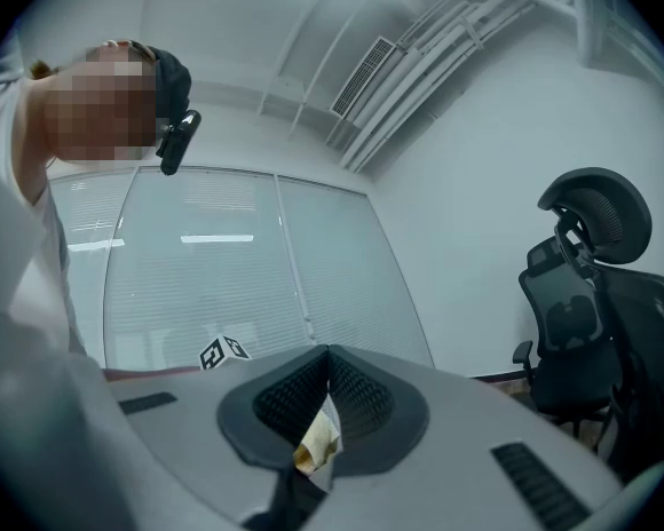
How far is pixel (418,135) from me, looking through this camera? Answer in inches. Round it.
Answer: 63
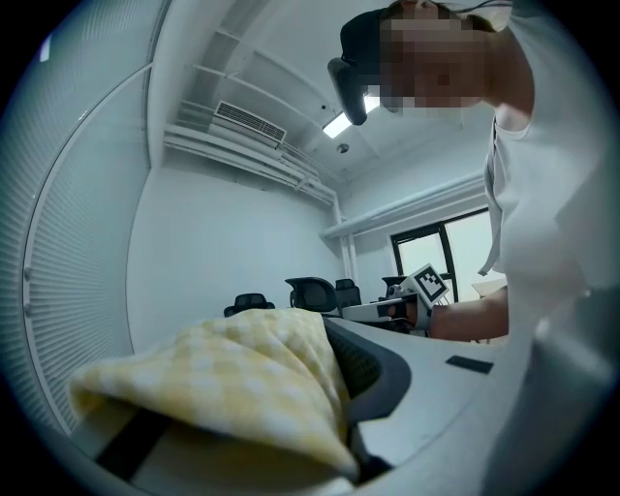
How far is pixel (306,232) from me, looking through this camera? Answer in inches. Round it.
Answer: 105
